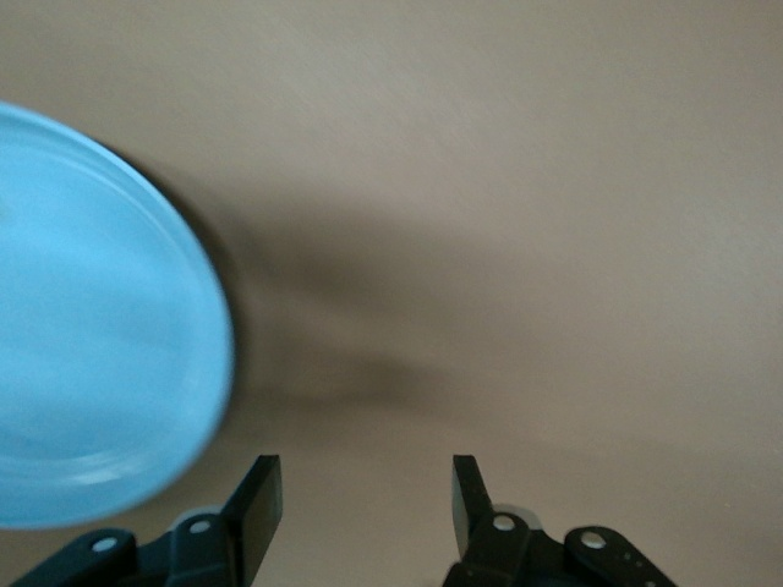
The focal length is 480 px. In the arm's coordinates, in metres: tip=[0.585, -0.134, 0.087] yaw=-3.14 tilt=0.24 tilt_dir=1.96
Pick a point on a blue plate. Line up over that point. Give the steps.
Blue plate: pixel (118, 347)
Where the gripper would land: (359, 362)
Error right in the image ≈ -0.119 m
Error up in the image ≈ 0.017 m
Image right, in the arm's axes = (cos(yaw), sin(yaw)) = (cos(-3.14), sin(-3.14)) = (-1.000, -0.002)
Image up, in the arm's axes = (-sin(yaw), cos(yaw)) = (0.002, -1.000)
Move = error right × image right + error up × image up = -0.119 × (-1.000, -0.002) + 0.017 × (0.002, -1.000) = (0.119, -0.017) m
Goal = tip + move = (0.585, -0.134) + (0.119, -0.017) = (0.704, -0.151) m
Length of the move = √(0.119² + (-0.017)²) = 0.120 m
Lined up to begin with (within 0.02 m)? 0.120 ≥ 0.02, so no
